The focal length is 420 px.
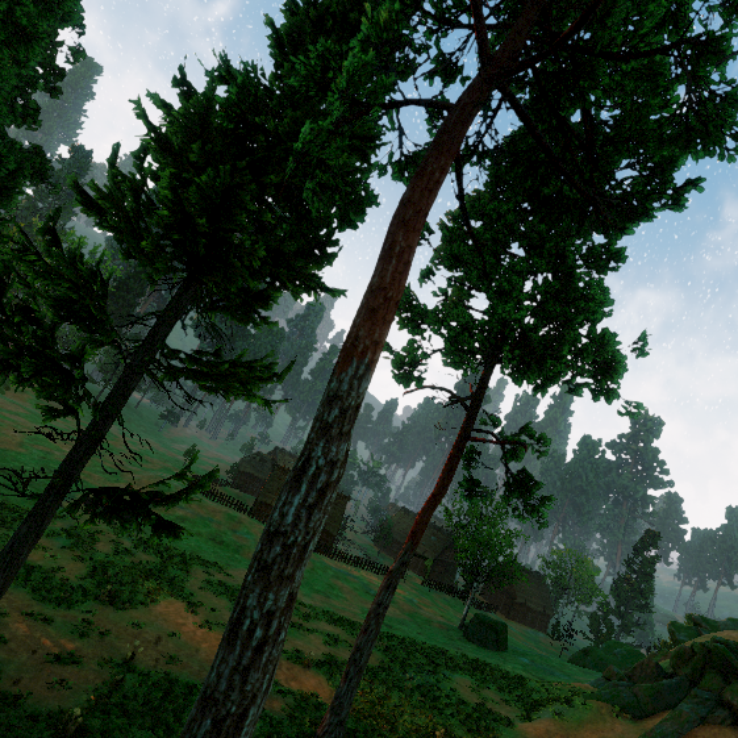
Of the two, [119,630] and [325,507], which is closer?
[325,507]

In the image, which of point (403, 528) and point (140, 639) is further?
point (403, 528)

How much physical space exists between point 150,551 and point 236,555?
913 cm

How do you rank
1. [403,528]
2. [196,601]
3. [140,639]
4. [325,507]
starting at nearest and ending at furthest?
[325,507]
[140,639]
[196,601]
[403,528]

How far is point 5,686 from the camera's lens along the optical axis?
47.5 feet

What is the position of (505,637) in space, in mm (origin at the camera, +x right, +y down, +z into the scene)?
(12476, 24174, 38347)

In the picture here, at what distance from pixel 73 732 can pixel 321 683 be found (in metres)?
12.0

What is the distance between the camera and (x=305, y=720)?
17.6m

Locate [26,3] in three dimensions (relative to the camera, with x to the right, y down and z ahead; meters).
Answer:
(-9.31, -10.02, 11.65)

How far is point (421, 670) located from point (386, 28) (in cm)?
3295

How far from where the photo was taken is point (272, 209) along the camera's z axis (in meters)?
16.3

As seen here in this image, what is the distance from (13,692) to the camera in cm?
1429

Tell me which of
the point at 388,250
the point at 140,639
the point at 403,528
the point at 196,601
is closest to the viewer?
the point at 388,250

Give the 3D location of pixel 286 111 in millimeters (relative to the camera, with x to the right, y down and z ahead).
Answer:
(-3009, -9507, 15318)

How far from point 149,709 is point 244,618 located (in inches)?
503

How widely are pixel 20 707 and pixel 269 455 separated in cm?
6310

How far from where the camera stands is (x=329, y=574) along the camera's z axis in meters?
45.9

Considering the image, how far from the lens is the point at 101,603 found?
22108mm

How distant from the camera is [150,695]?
16299mm

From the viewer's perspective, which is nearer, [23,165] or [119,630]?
[23,165]

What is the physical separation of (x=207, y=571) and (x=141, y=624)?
1108 cm

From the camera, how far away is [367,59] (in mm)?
9990

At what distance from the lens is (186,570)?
30828 mm
